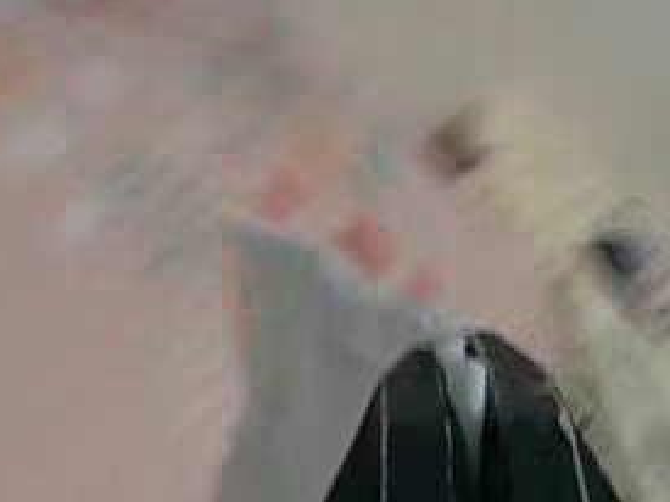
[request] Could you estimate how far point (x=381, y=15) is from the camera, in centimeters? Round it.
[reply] 89
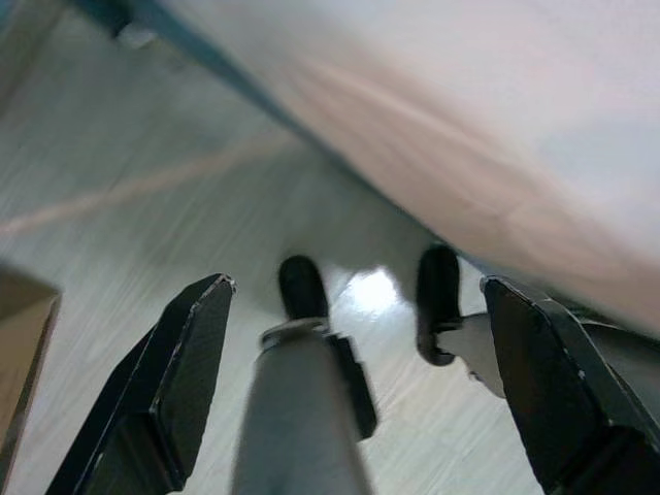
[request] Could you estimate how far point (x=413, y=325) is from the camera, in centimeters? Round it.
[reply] 68
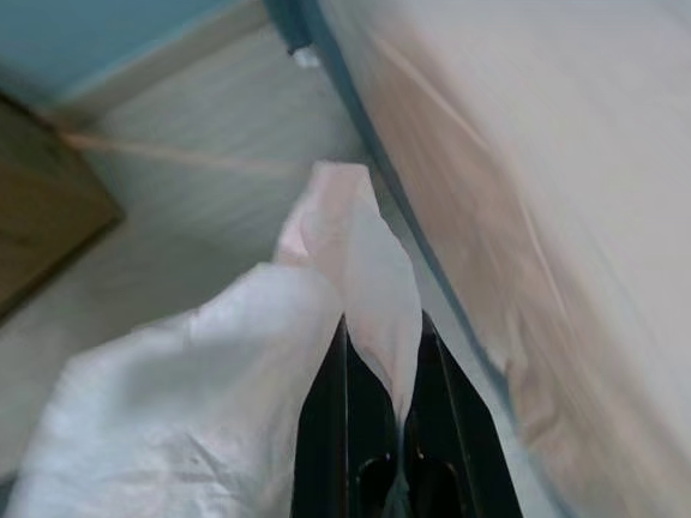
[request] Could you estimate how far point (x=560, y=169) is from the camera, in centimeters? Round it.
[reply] 22
